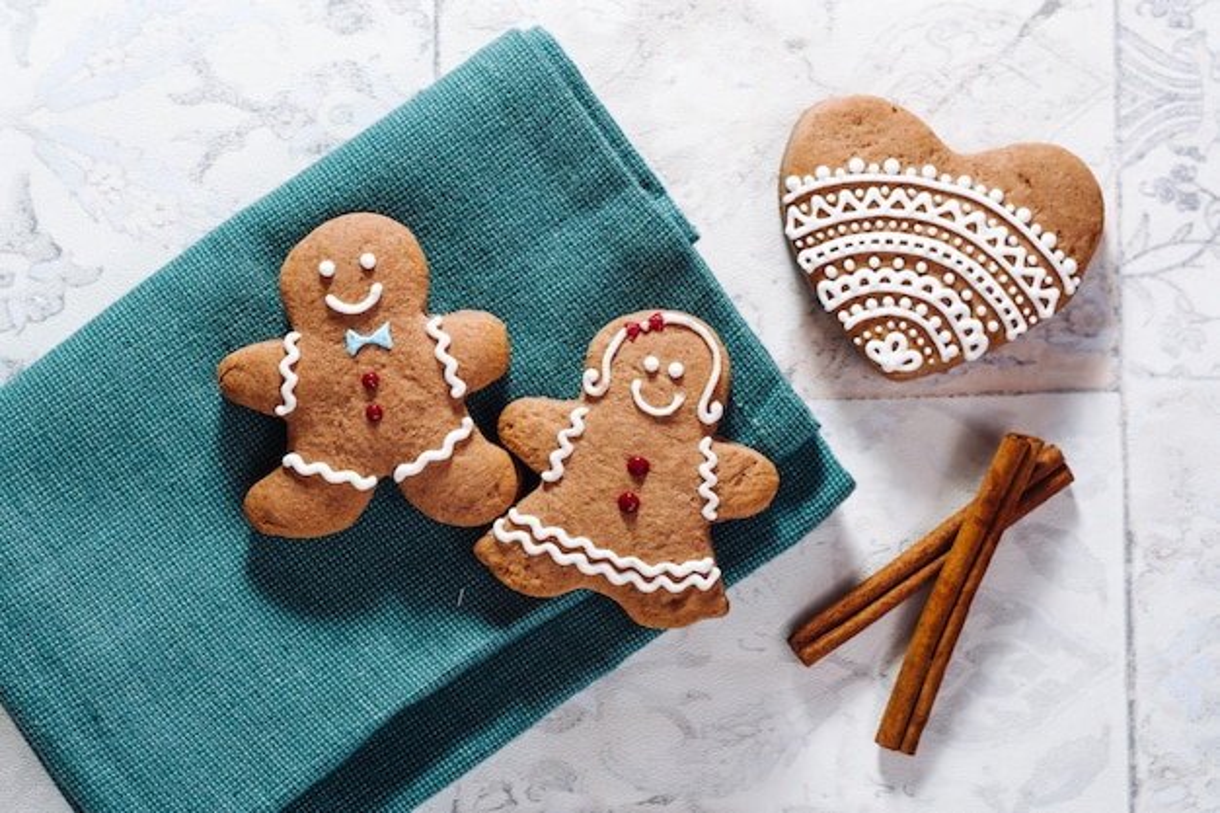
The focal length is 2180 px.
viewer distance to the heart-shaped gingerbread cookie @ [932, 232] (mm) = 547
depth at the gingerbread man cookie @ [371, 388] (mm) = 512
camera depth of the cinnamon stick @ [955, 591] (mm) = 559
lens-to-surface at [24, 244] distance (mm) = 554
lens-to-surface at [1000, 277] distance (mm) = 548
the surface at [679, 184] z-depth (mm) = 562
